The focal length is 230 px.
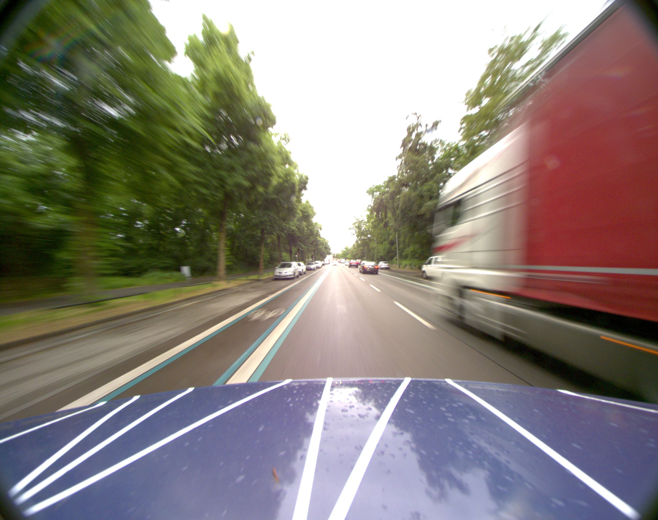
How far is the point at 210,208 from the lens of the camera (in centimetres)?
1677

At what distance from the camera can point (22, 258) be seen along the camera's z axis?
10.4 m

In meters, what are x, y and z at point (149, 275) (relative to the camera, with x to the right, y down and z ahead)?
(-12.78, 0.93, 16.34)

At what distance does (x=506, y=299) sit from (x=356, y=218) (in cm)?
7496

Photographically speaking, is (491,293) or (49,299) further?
(49,299)

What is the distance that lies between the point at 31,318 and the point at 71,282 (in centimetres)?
603

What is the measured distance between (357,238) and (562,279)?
2968 inches

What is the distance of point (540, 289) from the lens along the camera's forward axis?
9.83 feet

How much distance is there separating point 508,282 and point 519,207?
1.14m

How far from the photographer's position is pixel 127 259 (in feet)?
60.9

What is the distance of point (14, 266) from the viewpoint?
29.4ft

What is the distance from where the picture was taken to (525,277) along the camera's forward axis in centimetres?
323

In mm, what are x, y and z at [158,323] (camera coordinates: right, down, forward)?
(-5088, 1795, 6843)

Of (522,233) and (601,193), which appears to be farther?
(522,233)

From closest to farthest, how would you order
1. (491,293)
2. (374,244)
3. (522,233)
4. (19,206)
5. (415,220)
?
1. (522,233)
2. (491,293)
3. (19,206)
4. (415,220)
5. (374,244)

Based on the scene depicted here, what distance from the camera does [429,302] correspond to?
346 inches

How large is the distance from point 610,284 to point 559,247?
2.28 ft

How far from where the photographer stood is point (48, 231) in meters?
9.84

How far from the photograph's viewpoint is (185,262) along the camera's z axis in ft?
72.3

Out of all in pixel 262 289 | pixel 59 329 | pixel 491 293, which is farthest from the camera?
pixel 262 289

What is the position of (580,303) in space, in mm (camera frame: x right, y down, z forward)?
(3062, 503, 2828)

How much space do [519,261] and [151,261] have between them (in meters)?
24.1

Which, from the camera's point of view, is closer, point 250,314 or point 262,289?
point 250,314
